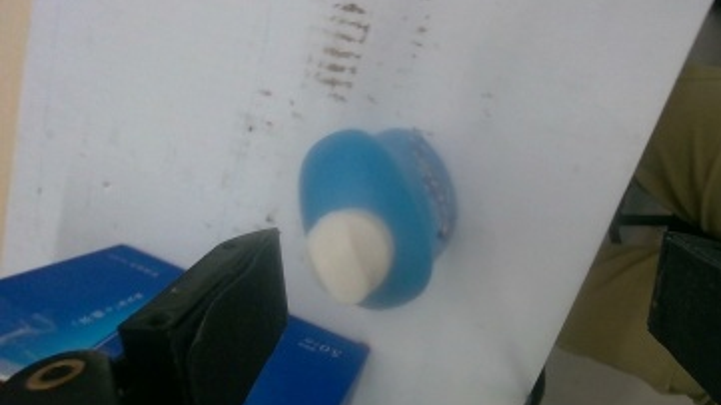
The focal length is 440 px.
Input: Camera distance of the white cap at pixel (350, 244)? Reply in plain English.
Output: 6 in.
Input: Distance of the bottle at pixel (378, 196) from the lens? Reply in plain English.
Output: The bottle at pixel (378, 196) sits about 7 in away.
